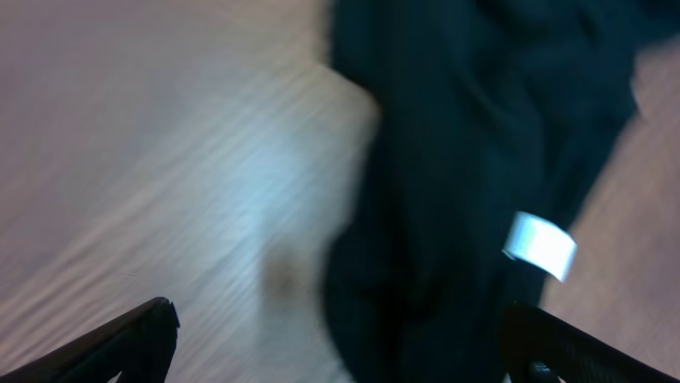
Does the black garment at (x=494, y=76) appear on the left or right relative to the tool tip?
I'm going with right.
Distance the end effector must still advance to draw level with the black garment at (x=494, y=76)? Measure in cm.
About 15.8 centimeters.
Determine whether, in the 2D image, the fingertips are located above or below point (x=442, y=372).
The fingertips appear above point (x=442, y=372) in the 2D image.
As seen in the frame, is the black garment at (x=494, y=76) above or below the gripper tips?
The black garment at (x=494, y=76) appears above the gripper tips in the frame.
